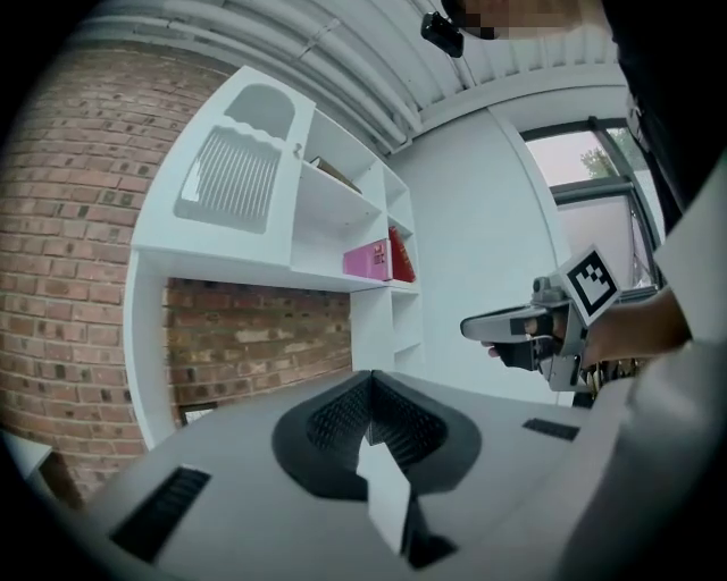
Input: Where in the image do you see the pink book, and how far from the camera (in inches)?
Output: (366, 262), 26.8 in
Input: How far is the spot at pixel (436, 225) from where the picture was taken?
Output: 45.1 in
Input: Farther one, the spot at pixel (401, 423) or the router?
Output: No router in this image
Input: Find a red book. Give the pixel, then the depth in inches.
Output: (397, 255), 29.5 in
